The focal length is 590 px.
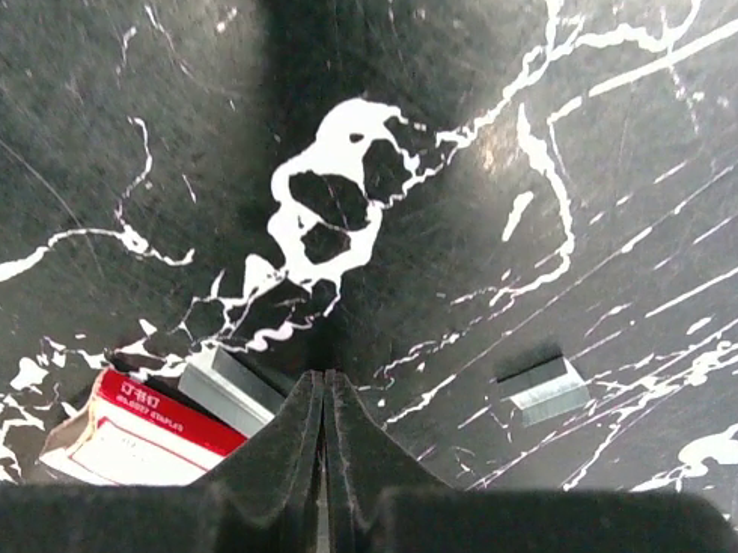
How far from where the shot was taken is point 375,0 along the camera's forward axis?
92mm

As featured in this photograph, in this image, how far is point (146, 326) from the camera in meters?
0.14

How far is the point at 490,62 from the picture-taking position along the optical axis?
9.8 cm

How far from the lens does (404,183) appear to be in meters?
0.11

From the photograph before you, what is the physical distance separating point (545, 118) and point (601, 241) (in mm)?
30

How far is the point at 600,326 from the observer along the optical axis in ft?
0.44

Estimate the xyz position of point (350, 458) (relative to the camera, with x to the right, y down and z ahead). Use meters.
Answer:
(-0.003, 0.028, 0.088)

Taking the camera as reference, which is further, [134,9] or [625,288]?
[625,288]

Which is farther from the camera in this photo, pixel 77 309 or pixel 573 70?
pixel 77 309

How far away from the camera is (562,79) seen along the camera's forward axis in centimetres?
10.0

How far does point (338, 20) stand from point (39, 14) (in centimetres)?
4.8

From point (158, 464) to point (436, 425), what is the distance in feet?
0.25

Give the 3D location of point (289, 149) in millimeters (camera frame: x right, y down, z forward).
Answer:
(-15, -23, 108)

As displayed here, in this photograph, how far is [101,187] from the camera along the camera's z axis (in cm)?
11.4

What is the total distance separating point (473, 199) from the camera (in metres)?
0.11

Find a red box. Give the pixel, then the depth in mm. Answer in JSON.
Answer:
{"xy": [139, 430], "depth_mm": 144}

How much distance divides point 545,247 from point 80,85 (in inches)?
3.62
